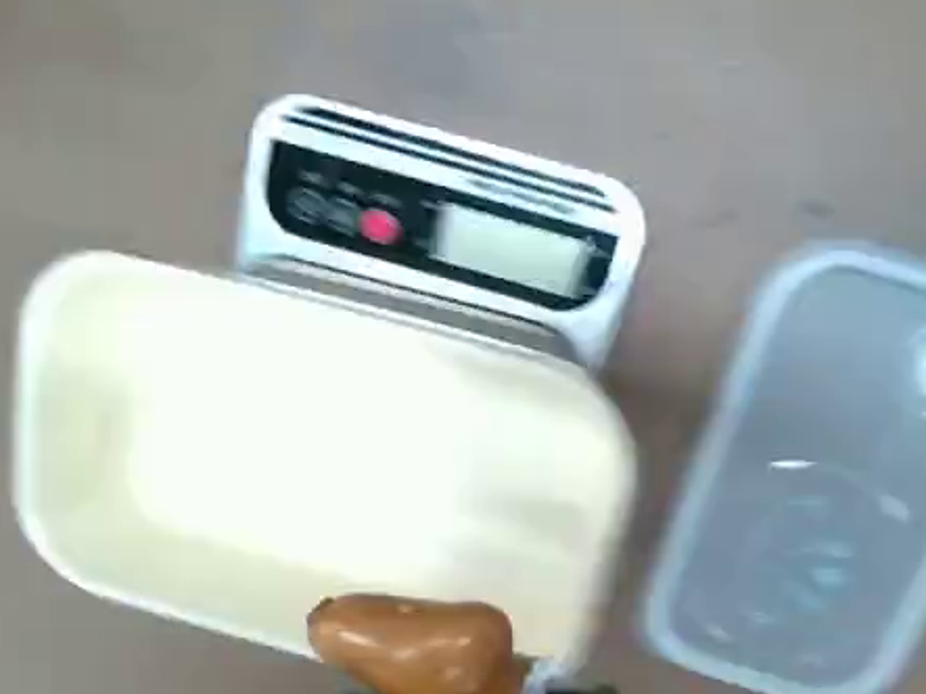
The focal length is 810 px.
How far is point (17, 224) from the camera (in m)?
0.341
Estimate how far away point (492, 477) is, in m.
0.307
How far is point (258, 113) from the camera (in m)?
0.316
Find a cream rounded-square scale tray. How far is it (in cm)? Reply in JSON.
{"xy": [243, 452], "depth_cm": 32.1}
